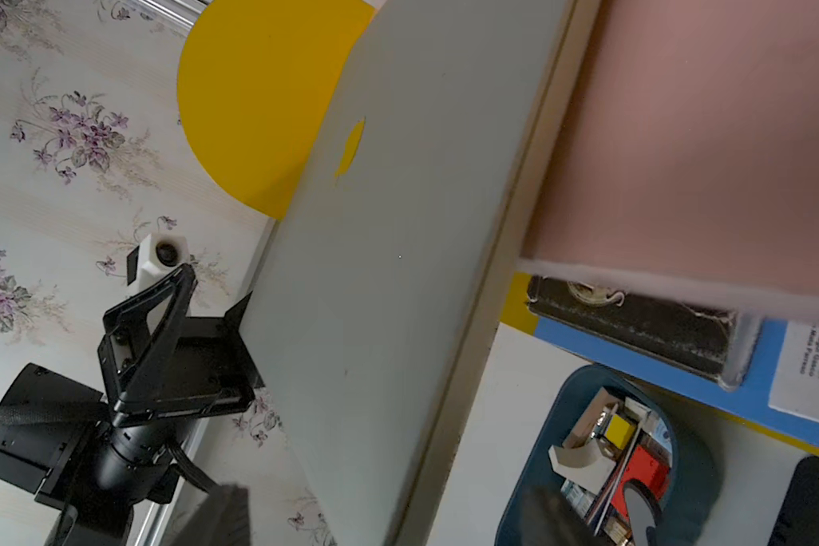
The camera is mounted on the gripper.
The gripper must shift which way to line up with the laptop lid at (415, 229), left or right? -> right
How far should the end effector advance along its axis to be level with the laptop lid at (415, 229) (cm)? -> ~6.6 cm
